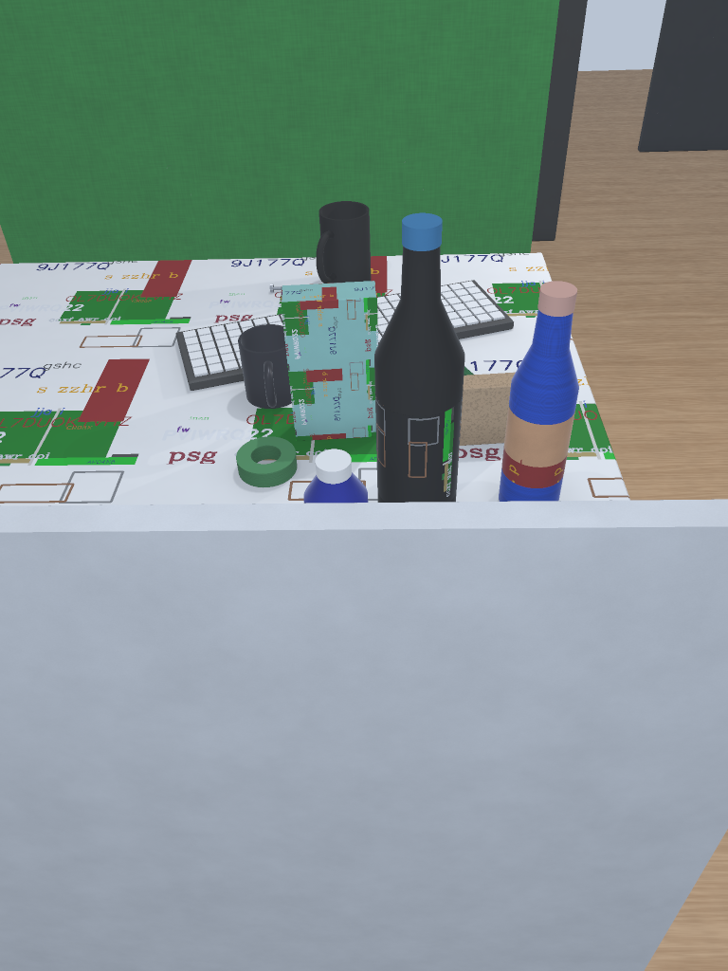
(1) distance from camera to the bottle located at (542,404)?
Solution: The bottle located at (542,404) lies at roughly 0.679 meters from the camera.
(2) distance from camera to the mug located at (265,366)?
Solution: The mug located at (265,366) lies at roughly 0.869 meters from the camera.
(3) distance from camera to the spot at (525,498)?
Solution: The spot at (525,498) lies at roughly 0.752 meters from the camera.
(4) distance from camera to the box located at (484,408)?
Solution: The box located at (484,408) lies at roughly 0.827 meters from the camera.
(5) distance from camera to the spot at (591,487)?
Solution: The spot at (591,487) lies at roughly 0.800 meters from the camera.
